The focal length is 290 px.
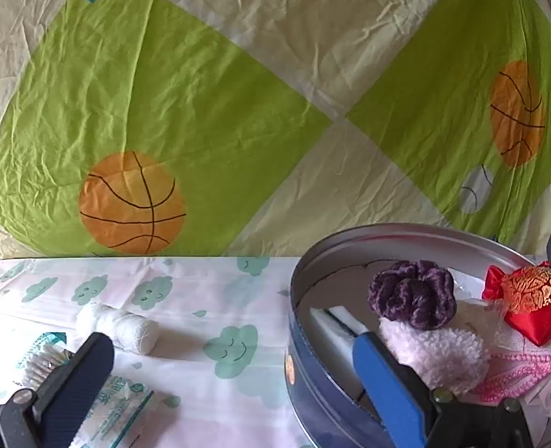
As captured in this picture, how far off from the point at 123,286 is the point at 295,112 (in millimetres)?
287

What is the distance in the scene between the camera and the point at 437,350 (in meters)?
0.126

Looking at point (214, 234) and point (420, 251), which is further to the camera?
point (214, 234)

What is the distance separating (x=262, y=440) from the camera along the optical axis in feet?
0.473

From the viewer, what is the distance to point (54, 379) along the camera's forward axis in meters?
0.058

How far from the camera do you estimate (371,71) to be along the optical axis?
0.889 ft

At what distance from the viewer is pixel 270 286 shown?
0.317 meters

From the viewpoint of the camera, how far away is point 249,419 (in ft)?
0.522

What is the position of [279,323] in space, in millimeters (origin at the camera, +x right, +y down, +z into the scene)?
(5, 92, 257)

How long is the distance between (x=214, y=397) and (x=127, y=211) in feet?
0.824

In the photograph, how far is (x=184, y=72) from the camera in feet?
0.848

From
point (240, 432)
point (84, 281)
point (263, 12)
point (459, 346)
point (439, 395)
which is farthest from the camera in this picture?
point (84, 281)

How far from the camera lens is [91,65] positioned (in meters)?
0.243

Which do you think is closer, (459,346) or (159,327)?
(459,346)

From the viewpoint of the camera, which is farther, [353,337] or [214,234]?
[214,234]

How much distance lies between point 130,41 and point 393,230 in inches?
14.00

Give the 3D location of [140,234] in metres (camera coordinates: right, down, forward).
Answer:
(-0.177, 0.012, 0.349)

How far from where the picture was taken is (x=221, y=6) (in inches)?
9.18

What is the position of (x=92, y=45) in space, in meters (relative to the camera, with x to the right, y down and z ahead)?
(-0.196, -0.214, 0.234)

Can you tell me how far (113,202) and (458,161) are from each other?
0.450 m

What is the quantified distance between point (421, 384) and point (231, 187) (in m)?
0.290

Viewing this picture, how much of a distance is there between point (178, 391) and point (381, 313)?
0.154 metres

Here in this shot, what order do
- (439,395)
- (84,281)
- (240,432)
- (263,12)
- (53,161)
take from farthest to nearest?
(84,281) > (53,161) > (263,12) > (240,432) > (439,395)
